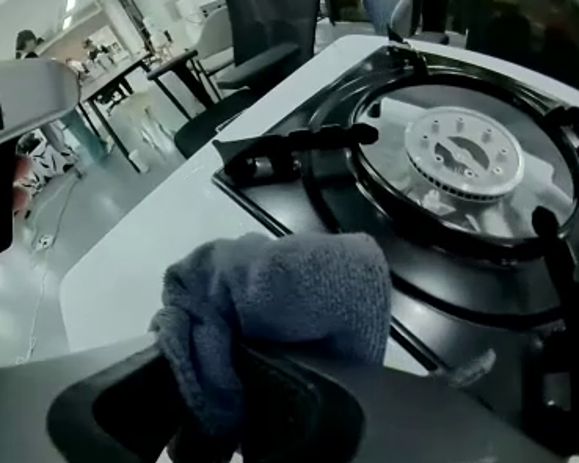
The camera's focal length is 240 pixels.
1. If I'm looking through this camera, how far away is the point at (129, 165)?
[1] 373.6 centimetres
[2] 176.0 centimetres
[2]
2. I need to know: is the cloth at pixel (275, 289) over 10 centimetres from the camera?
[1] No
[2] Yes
[1]
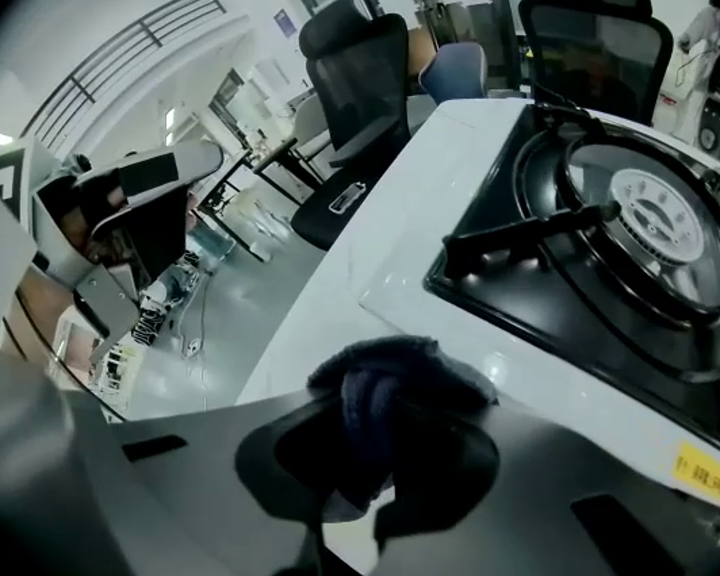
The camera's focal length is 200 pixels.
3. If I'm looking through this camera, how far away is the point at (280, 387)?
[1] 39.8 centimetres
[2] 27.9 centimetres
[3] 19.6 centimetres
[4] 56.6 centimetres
[3]
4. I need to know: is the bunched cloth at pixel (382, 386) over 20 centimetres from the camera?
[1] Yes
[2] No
[2]
